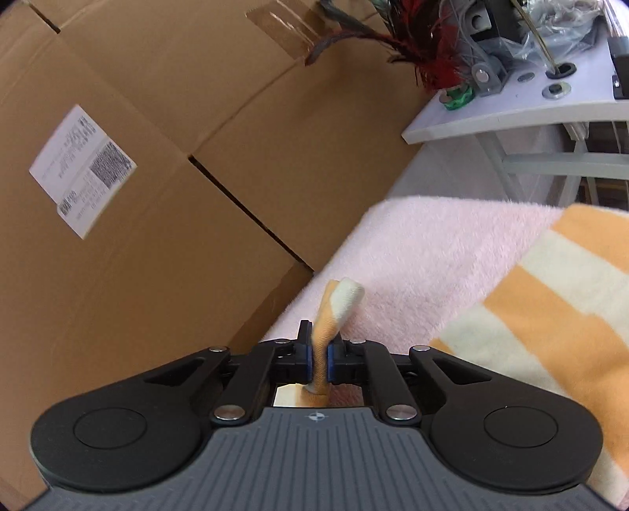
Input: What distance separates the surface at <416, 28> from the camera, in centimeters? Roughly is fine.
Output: 18 cm
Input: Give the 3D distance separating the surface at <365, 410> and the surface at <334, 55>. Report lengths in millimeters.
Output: 311 mm
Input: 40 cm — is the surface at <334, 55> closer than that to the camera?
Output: yes
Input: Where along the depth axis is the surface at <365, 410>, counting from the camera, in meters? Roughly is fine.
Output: 0.06 m
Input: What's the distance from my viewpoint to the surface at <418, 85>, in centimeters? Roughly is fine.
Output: 30 cm
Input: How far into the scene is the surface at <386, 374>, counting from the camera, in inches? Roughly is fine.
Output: 3 in
